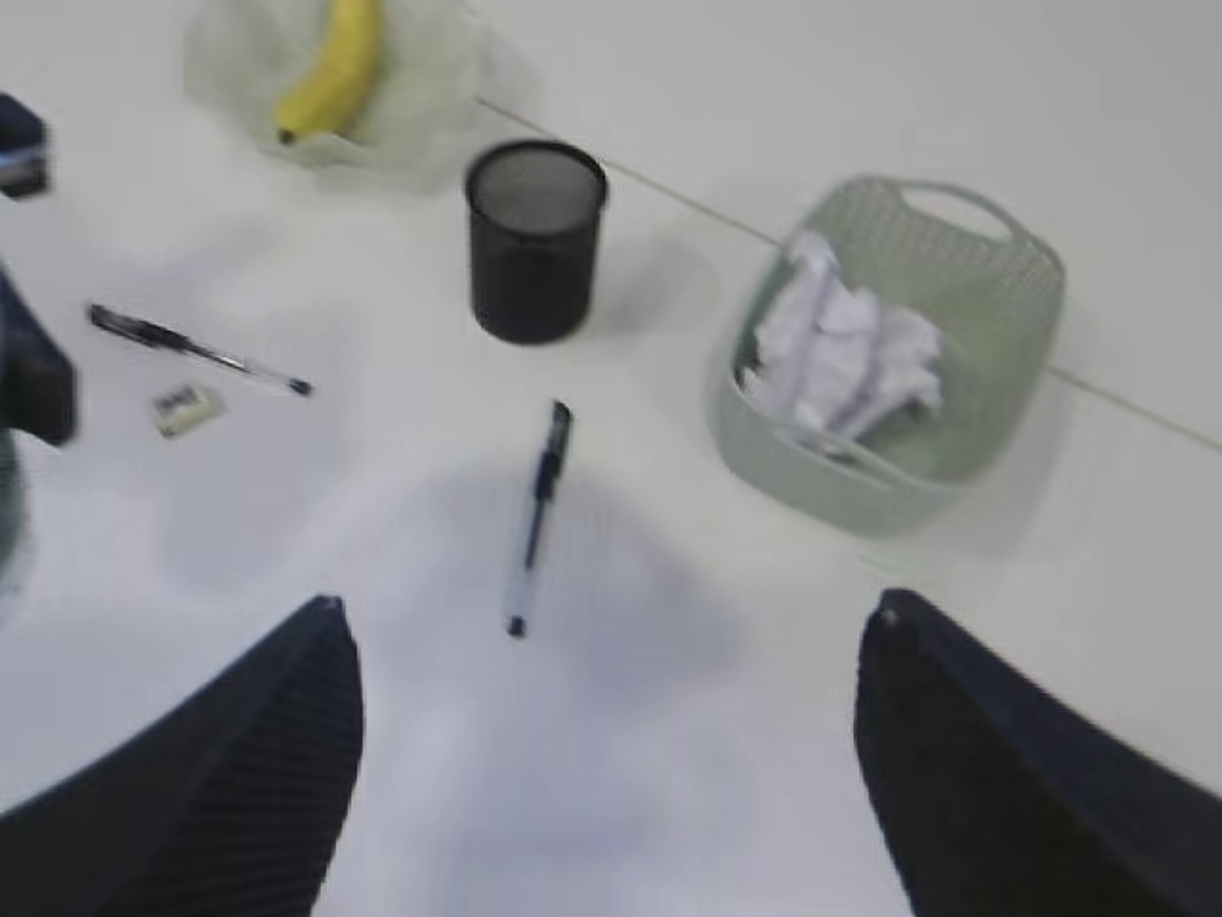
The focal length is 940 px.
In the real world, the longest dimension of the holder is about 12.3 cm.
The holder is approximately 7.4 cm in width.
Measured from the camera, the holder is 51.3 cm away.
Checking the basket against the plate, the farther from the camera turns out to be the plate.
